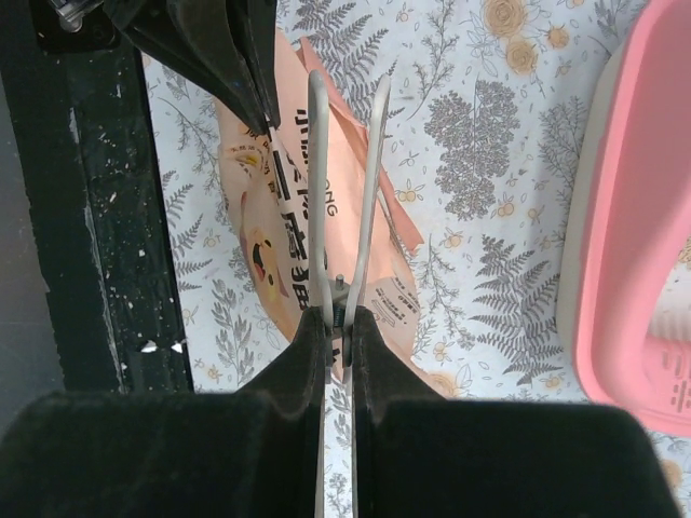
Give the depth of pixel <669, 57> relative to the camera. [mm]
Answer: 294 mm
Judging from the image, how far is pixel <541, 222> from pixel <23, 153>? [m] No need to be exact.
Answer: 0.49 m
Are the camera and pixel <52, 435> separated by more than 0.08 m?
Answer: No
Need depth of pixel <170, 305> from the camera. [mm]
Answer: 409 mm
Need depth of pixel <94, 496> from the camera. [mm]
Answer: 30 mm
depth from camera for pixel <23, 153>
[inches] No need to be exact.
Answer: 15 in
